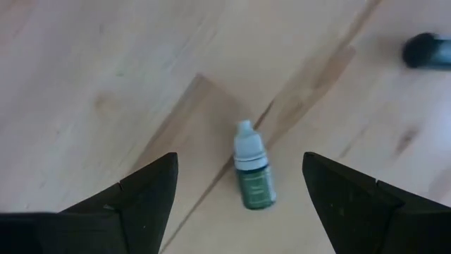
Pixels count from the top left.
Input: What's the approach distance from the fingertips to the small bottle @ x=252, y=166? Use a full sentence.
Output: The forward distance from the fingertips along the tool axis to the small bottle @ x=252, y=166 is 14 mm.
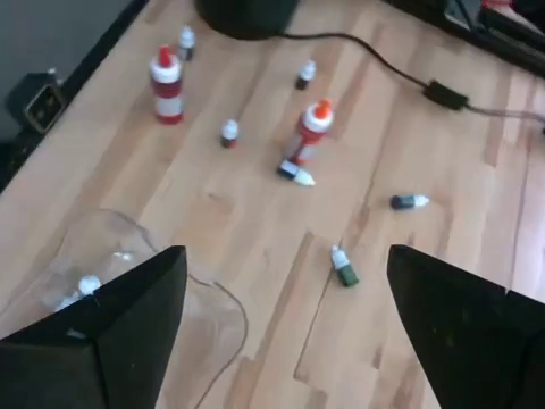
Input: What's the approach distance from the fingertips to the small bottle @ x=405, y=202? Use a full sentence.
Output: The forward distance from the fingertips along the tool axis to the small bottle @ x=405, y=202 is 332 mm.
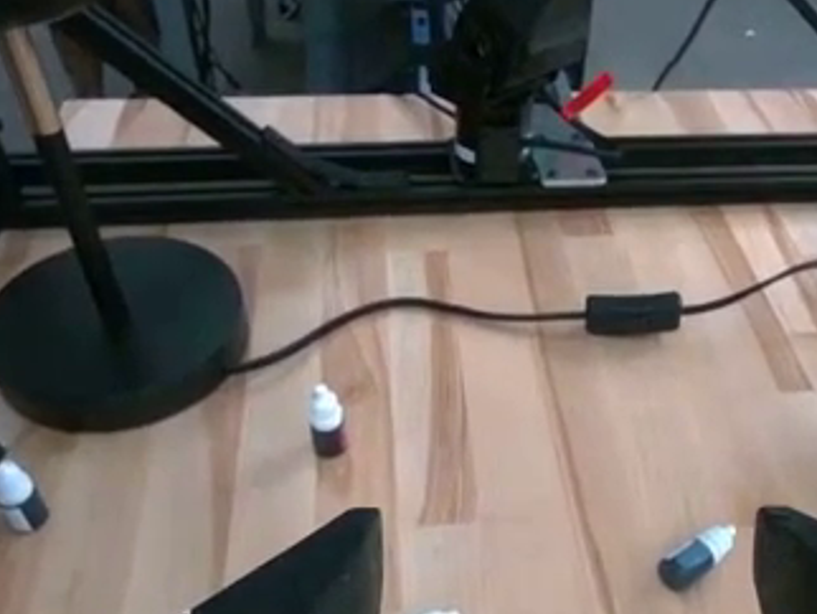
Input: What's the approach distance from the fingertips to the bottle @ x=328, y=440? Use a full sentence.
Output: The forward distance from the fingertips along the tool axis to the bottle @ x=328, y=440 is 323 mm.
